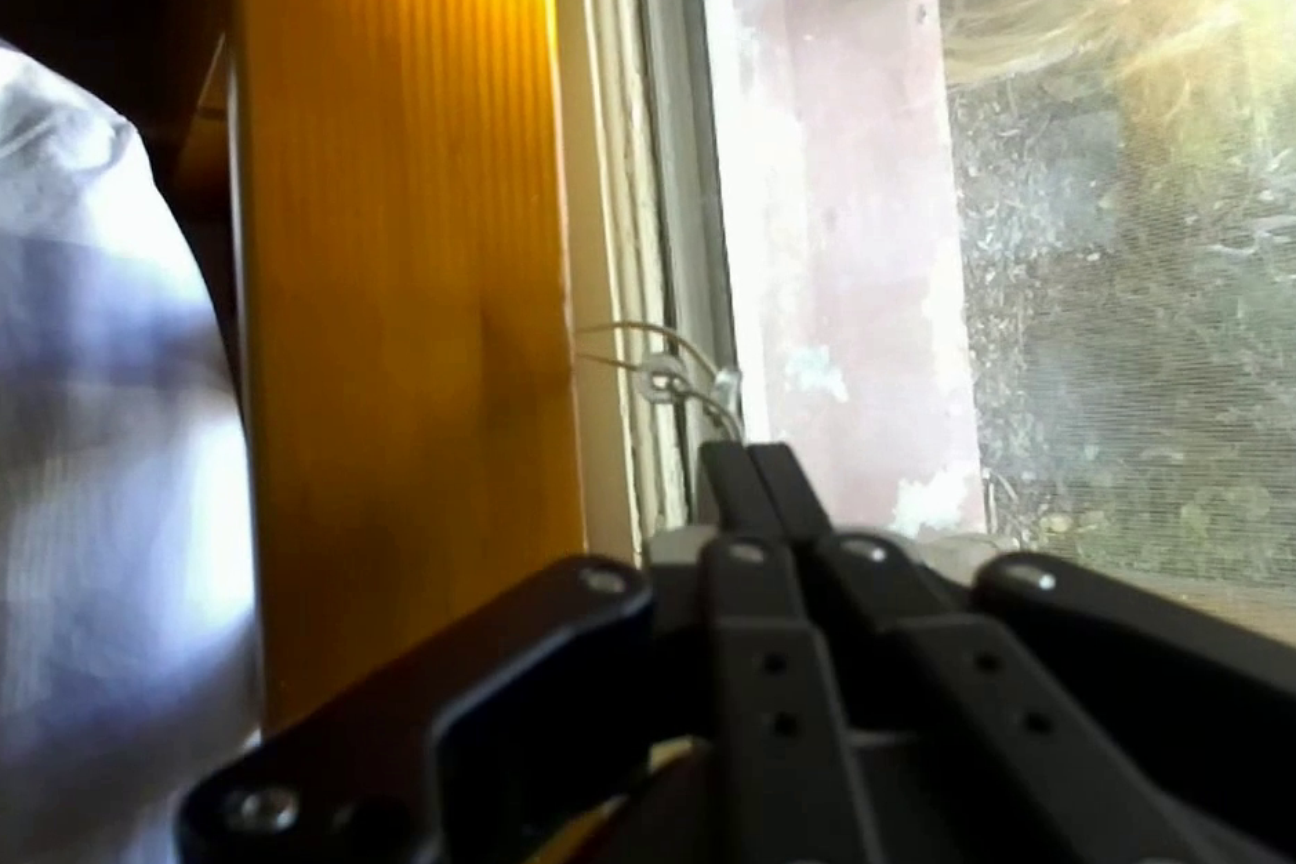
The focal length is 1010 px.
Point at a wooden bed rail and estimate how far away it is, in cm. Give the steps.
Position in the image: (413, 300)
Opposite edges: (244, 306), (562, 289)
Size in the image = √((562 - 244)² + (306 - 289)²) = 318 px
Real size ≈ 6.1 cm
Distance = focal length × real size / size in the image = 1010 × 6.1 / 318 = 19.4 cm
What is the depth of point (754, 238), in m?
0.488
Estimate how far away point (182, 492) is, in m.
0.290
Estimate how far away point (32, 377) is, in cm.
26.4
